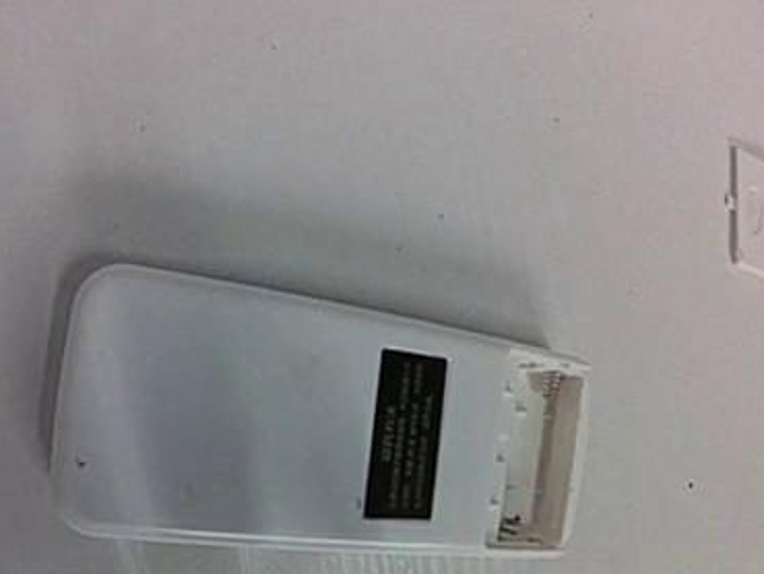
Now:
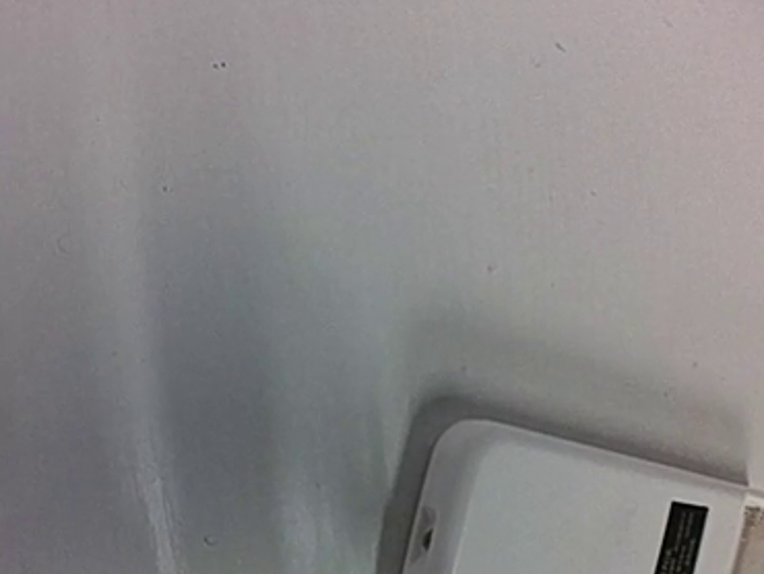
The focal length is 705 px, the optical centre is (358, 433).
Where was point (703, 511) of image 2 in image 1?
[438, 362]
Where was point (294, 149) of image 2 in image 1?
out of view
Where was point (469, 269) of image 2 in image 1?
[119, 132]
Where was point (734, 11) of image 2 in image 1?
out of view
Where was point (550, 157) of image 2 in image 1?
[217, 21]
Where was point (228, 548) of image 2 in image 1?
out of view
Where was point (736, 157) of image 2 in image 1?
[483, 8]
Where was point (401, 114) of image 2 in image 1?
[46, 5]
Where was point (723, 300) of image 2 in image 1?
[476, 149]
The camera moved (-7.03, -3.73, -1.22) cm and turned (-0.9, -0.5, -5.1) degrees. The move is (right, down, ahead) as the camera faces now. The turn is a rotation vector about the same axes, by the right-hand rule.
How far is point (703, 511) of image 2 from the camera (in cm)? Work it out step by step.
In image 1: (438, 362)
Lens distortion: too large to triangulate
Estimated depth ≈ 17.1 cm
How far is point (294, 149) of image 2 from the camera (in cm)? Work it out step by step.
In image 1: out of view, so can't triangulate
Estimated depth ≈ 13.2 cm
